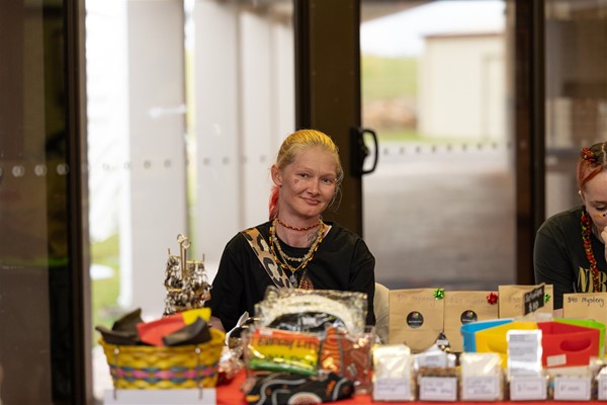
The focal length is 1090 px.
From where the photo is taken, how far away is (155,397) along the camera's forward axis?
2234 millimetres

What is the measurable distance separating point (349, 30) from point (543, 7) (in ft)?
3.37

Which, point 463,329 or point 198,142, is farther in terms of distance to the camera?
point 198,142

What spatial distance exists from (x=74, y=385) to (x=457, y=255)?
398 cm

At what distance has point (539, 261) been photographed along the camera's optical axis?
3.16m

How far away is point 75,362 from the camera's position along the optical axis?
184 inches

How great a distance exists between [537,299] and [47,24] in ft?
8.90

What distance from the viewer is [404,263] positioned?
292 inches

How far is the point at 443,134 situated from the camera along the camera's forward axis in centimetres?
764

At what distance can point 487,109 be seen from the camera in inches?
321

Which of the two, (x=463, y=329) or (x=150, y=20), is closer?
(x=463, y=329)

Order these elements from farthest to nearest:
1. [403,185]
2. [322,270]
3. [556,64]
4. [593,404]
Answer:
[403,185] → [556,64] → [322,270] → [593,404]

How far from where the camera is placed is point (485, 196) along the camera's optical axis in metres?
8.16

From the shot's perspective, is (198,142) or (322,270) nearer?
(322,270)

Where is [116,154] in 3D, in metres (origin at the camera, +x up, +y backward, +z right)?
(0.21, -4.77, -0.82)

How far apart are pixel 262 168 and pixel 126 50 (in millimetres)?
841

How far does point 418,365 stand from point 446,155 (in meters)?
5.44

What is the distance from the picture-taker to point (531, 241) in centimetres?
565

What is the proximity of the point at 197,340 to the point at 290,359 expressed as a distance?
21cm

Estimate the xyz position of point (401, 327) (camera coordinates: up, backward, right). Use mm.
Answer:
(-305, -2654, 238)

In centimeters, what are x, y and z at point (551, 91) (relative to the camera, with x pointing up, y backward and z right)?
(57, -555, 127)

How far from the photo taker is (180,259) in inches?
105

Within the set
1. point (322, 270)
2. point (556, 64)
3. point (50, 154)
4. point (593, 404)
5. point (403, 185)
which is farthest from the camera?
point (403, 185)
